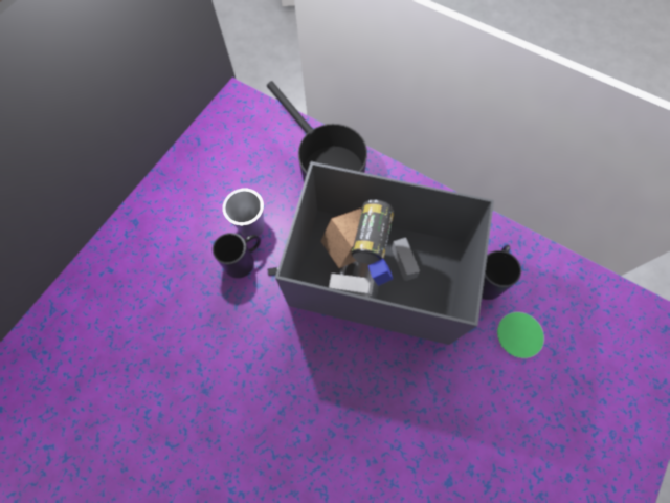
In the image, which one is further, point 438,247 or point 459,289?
point 438,247

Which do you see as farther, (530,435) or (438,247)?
(438,247)

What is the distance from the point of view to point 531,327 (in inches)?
39.56

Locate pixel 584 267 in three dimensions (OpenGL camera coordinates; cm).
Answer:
(60.0, -3.9, -105.9)

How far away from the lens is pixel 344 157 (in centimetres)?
117.0

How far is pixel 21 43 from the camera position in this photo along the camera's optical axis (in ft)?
2.379

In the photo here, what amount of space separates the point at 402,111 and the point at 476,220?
72.6cm

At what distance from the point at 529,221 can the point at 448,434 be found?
1.026m

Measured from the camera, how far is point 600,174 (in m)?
1.296

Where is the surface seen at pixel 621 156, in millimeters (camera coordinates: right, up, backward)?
(784, 259, -1205)

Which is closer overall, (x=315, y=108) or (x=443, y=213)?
(x=443, y=213)

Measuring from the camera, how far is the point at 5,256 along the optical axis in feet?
2.970

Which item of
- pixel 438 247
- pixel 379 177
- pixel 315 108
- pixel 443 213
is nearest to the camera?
pixel 379 177

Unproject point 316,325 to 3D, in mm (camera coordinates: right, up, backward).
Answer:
(-42, -170, -1016)

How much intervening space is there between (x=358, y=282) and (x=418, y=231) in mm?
243

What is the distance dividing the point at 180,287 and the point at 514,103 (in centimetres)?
103.6

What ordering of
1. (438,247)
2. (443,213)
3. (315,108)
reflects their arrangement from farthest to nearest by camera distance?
(315,108) → (438,247) → (443,213)

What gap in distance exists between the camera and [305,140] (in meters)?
1.099

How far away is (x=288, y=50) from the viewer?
224.9cm

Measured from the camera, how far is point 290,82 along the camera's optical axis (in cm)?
217.8

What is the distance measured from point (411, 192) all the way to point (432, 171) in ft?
2.886

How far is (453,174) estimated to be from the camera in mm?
1689

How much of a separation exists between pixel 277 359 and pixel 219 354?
134mm
